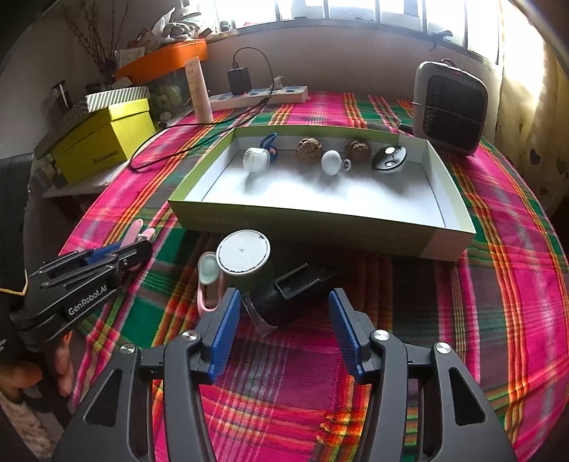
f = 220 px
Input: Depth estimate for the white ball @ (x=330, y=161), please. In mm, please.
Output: 201 millimeters
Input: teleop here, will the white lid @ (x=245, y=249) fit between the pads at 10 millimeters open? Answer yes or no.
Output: No
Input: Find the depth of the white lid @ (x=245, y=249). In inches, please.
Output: 5.2 inches
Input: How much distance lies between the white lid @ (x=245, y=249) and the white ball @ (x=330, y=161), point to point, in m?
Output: 0.128 meters
